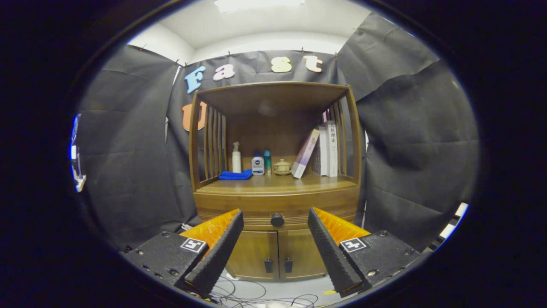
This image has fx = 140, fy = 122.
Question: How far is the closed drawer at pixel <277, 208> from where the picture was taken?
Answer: approximately 37.3 cm

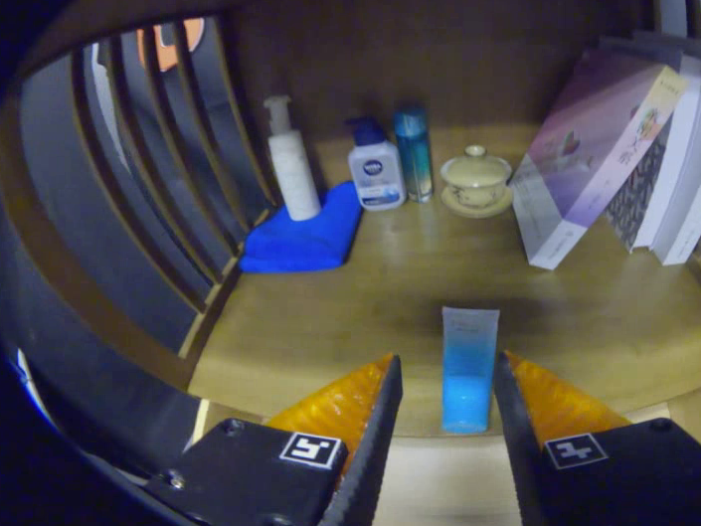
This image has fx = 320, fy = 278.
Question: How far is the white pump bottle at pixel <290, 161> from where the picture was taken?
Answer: approximately 37.2 cm

